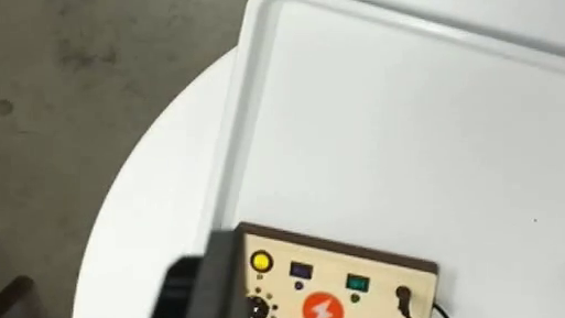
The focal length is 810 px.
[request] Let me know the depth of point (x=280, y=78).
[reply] 29.6 inches
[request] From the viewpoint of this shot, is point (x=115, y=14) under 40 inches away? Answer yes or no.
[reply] No
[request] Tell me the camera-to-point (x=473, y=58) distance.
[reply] 27.6 inches
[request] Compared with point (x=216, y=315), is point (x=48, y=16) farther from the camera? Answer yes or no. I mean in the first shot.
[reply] Yes
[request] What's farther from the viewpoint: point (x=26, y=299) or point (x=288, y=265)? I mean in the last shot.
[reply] Point (x=26, y=299)
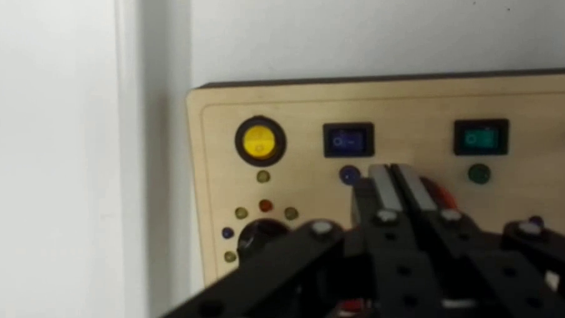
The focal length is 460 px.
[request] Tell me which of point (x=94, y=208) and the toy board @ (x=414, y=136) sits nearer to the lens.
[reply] The toy board @ (x=414, y=136)
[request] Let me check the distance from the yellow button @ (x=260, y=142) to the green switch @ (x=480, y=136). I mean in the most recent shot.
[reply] 3.6 inches
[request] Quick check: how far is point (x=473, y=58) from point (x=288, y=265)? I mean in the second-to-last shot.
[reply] 10.0 inches
